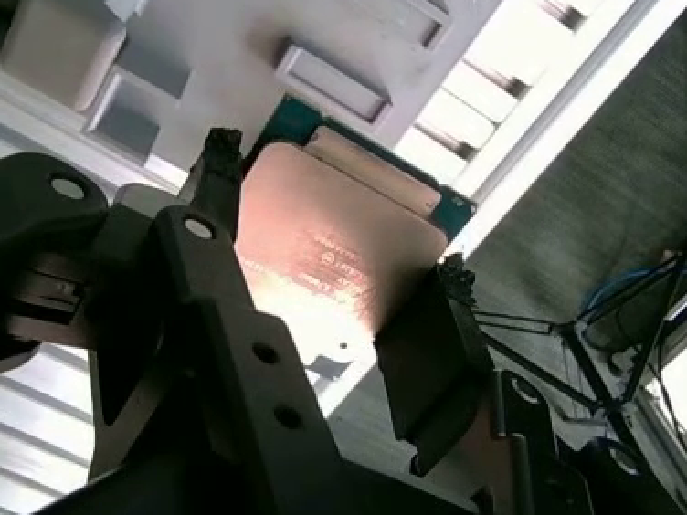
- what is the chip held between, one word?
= fingers
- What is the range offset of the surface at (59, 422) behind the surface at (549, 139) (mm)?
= 77
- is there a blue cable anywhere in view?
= Yes, there's a blue cable over on the right side.
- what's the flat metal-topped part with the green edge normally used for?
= processing data in a computer
